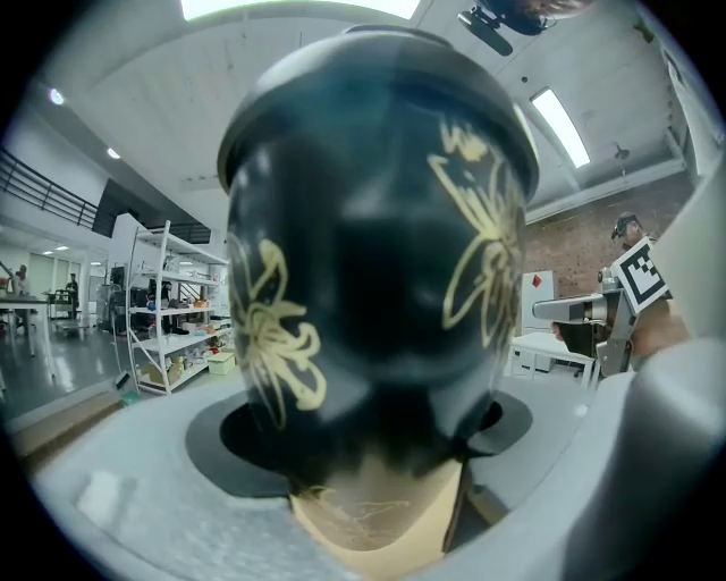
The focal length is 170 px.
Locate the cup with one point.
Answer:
(374,228)

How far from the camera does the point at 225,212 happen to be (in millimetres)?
2554

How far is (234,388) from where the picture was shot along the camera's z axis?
65.59 inches
